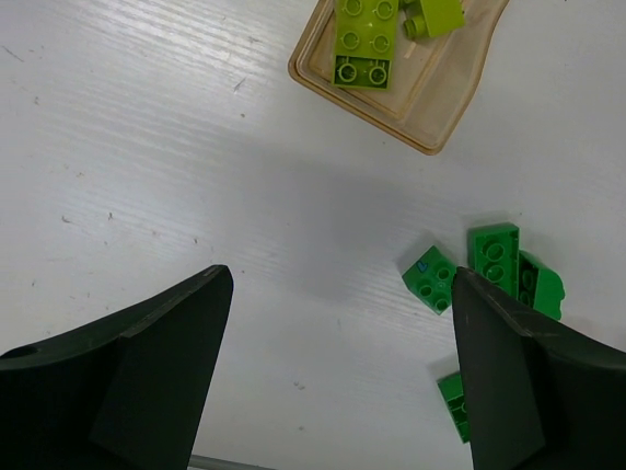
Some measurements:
After a vertical flip (top swapped with bottom), which half of the image would the part of the tan container @ (436, 72) be in, left or right? right
The tan container @ (436, 72) lands on which side, right or left, if the image is flipped side-to-side? left
In the camera's view, which direction should the gripper travel to reach the square green lego @ (493, 250), right or left? right
